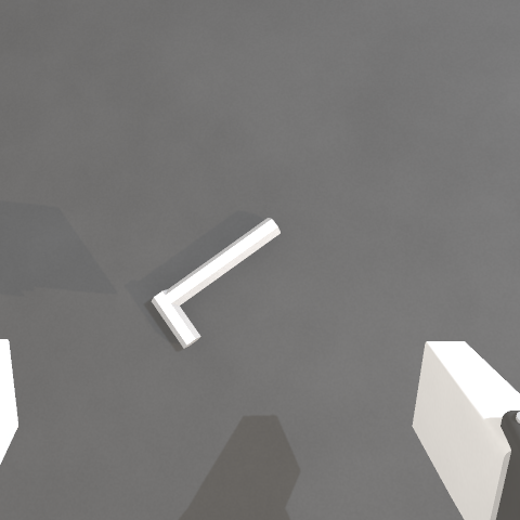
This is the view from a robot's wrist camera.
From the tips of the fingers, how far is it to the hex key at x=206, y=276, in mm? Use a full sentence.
Measured at the fingertips, my distance to the hex key at x=206, y=276 is 60 millimetres.
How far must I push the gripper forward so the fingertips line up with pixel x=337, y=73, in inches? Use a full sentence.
The remaining forward travel before the fingers are even with pixel x=337, y=73 is 3.8 inches.
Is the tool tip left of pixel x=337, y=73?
Yes.
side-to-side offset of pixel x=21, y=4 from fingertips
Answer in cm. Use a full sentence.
The left/right gap between the gripper fingers and pixel x=21, y=4 measures 6.7 centimetres left.
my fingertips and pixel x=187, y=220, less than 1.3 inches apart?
No.
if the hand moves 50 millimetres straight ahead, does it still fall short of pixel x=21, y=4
Yes.
